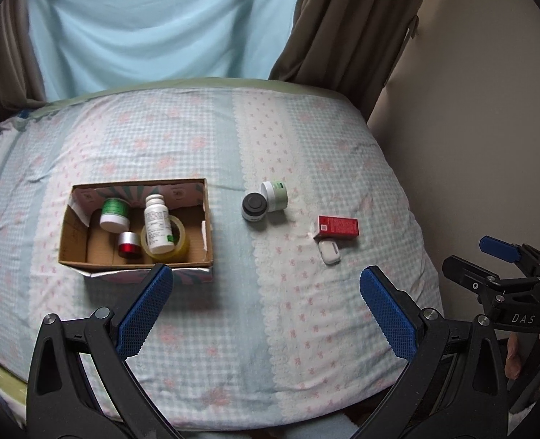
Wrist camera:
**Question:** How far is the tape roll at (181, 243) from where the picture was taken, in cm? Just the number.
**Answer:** 39.9

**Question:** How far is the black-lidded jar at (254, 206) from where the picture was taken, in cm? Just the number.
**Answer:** 46.7

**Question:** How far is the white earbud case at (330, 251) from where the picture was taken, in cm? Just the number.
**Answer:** 48.4

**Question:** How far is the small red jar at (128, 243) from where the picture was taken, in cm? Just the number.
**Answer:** 36.9

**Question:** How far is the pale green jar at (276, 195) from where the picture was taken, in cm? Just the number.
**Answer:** 46.9

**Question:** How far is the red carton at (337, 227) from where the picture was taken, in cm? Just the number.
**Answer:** 48.7

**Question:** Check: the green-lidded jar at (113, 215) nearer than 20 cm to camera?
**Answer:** No

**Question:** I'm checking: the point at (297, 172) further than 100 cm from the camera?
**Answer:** No

